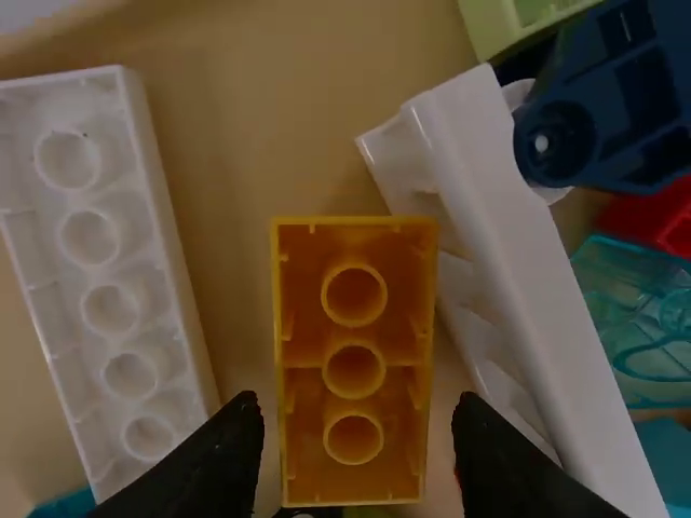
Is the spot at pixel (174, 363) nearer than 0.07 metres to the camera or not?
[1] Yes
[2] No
2
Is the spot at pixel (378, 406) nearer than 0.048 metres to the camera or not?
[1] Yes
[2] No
2
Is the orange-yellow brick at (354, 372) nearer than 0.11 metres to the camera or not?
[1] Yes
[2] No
1
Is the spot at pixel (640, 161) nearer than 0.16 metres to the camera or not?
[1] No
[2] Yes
2
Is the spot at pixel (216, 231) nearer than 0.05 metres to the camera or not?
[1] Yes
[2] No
2
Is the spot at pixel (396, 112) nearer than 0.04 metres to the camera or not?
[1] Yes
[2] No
2
